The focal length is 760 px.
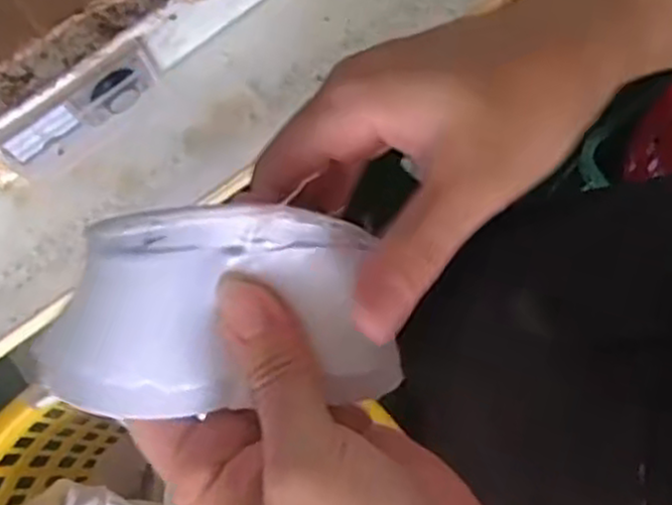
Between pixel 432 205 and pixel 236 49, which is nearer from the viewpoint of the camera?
pixel 432 205

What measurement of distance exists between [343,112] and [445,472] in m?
0.12

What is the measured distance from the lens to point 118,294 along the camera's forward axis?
0.715ft

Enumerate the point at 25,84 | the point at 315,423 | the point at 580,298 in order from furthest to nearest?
the point at 25,84
the point at 580,298
the point at 315,423

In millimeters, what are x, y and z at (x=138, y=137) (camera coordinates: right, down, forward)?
(-153, -89, 600)

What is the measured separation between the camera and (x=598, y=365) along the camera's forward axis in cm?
33.0

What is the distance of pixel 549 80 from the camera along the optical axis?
224mm

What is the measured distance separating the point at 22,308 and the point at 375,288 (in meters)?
0.43

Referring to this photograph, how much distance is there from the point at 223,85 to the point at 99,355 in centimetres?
42.1

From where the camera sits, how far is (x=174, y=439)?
0.743 ft

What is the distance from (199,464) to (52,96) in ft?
1.25

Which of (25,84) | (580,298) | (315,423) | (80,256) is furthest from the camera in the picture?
(80,256)

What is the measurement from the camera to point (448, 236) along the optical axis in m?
0.23

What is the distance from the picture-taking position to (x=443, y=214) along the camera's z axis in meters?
0.23

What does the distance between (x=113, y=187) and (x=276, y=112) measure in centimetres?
13.8

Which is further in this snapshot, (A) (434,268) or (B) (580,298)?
(B) (580,298)

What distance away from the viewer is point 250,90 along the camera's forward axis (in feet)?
1.99

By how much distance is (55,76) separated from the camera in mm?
521

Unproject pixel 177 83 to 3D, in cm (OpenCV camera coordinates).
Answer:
(-12.5, -13.4, 61.2)

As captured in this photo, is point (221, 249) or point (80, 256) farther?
point (80, 256)

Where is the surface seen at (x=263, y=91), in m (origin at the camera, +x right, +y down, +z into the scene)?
(-0.057, -0.127, 0.608)

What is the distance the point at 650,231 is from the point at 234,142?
13.56 inches

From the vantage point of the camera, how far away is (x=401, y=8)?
24.25 inches
